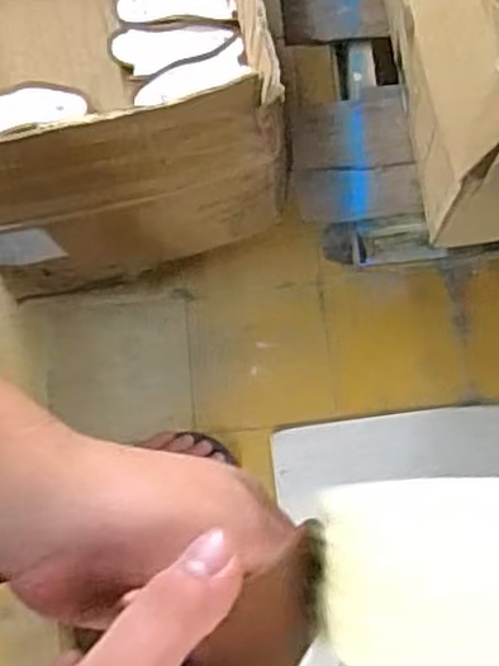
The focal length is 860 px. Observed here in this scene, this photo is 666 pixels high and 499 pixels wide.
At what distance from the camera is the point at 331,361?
4.201ft

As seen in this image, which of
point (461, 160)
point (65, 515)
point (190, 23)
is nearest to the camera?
point (65, 515)

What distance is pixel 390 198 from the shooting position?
1007 millimetres

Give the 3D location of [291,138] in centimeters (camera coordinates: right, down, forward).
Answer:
(5.4, -24.7, 106.9)

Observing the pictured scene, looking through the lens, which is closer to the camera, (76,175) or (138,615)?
(138,615)

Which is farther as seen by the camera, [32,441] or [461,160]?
[461,160]

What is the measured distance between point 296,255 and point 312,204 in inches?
10.70

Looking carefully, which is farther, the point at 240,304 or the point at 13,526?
the point at 240,304

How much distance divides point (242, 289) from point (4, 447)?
97.9 centimetres

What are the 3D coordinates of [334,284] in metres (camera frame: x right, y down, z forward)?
(0.129, -0.074, 1.286)

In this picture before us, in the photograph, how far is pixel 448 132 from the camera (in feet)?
2.422

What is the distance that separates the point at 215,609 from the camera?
0.975 ft

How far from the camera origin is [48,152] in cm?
86.0

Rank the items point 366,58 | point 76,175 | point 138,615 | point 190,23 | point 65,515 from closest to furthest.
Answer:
point 138,615
point 65,515
point 76,175
point 366,58
point 190,23

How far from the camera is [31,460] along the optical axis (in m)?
0.347

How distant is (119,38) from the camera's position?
1248 mm

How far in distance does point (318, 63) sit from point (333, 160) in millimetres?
142

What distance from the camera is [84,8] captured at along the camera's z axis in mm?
1282

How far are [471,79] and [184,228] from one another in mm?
534

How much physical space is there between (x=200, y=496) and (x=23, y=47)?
3.590 feet

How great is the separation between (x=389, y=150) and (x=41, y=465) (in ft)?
2.492

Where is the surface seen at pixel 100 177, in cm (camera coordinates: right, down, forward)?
(-16.4, -17.2, 95.0)

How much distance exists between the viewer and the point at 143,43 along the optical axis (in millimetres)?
1245
